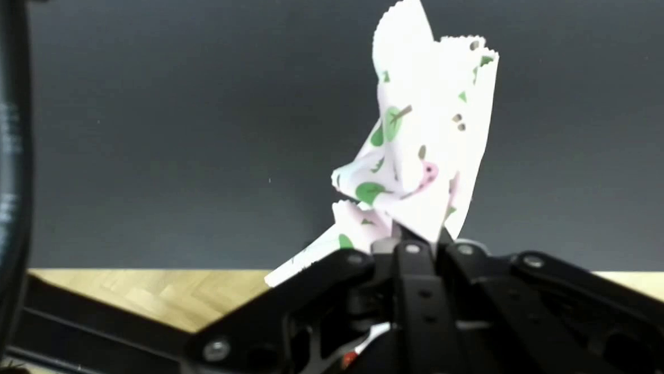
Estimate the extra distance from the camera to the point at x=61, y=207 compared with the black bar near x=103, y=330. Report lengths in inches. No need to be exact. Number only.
6
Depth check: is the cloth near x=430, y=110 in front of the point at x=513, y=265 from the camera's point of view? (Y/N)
N.
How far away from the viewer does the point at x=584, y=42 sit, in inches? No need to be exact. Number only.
14
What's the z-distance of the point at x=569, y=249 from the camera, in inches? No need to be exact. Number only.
18
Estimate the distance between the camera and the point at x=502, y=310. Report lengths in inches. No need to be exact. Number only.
4
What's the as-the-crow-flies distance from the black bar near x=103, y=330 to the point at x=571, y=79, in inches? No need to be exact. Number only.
17
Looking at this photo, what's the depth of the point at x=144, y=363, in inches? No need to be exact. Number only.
12
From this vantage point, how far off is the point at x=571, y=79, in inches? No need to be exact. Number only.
14
